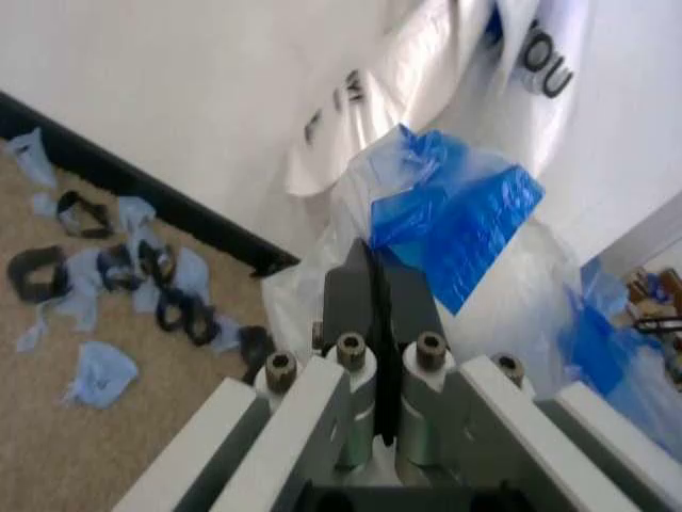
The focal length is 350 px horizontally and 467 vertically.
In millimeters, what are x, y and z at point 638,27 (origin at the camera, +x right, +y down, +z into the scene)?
(383, -222, 444)

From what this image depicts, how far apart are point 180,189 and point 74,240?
0.14m

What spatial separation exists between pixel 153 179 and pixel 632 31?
2.168ft

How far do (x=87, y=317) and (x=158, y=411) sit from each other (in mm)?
118

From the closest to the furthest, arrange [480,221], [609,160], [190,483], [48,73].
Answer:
[190,483] < [480,221] < [48,73] < [609,160]

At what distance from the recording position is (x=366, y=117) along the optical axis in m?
0.41

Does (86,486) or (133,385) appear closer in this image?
(86,486)

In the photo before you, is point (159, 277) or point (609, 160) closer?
point (159, 277)

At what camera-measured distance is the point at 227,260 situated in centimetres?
57.5

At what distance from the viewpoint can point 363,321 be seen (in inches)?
3.85

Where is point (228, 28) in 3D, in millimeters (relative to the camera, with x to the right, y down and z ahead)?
(-129, -199, 398)

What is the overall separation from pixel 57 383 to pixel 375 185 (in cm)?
40.1

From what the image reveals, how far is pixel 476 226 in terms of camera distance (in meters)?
0.14

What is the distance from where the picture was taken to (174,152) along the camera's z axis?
1.570 feet

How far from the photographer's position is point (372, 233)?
0.13 meters

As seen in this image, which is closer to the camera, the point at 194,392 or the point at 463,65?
the point at 463,65

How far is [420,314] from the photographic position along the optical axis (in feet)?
0.33

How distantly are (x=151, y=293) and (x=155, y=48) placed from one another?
0.762ft

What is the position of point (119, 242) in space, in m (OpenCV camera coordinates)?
(-0.301, -0.016, 0.471)

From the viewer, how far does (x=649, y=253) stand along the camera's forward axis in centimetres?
353.4

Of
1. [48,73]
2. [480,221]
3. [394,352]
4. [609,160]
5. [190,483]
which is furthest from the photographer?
[609,160]

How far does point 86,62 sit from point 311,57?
264 mm

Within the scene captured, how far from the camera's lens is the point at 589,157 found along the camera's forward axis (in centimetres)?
55.5
